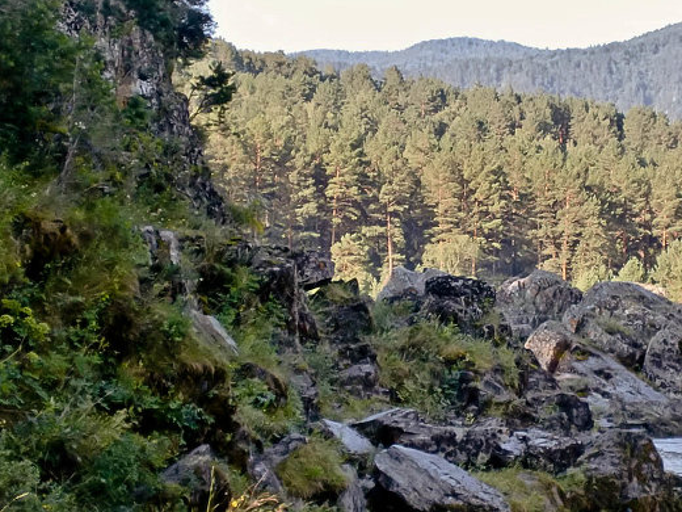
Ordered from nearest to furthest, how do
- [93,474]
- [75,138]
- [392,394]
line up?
[93,474] < [75,138] < [392,394]

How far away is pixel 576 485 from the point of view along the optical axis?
15.1 meters

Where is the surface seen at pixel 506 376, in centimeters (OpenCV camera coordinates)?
(350, 254, 2455)

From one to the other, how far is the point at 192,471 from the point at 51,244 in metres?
2.69

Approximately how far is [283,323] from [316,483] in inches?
227

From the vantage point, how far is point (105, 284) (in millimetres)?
10856

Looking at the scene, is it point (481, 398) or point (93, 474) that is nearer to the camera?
point (93, 474)

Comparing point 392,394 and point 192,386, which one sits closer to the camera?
point 192,386

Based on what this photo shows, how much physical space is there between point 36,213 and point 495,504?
5.75 m

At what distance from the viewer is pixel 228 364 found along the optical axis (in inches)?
456

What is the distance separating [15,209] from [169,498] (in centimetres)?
320

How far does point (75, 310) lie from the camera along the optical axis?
34.7 feet

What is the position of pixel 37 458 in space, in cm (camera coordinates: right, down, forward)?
(-214, 144, 867)

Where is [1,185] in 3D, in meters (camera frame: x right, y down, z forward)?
(-3.01, -0.63, 10.94)

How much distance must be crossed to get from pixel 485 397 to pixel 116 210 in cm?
1141

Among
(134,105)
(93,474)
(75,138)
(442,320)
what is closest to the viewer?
(93,474)

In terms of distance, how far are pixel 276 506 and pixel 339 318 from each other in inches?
493

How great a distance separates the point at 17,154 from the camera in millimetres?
12925

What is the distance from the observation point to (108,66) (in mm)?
18035

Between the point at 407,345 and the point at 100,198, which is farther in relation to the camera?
the point at 407,345

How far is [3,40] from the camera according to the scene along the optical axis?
43.7ft

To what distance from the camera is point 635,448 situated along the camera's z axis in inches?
622

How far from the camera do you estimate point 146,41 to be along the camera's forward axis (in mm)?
22454
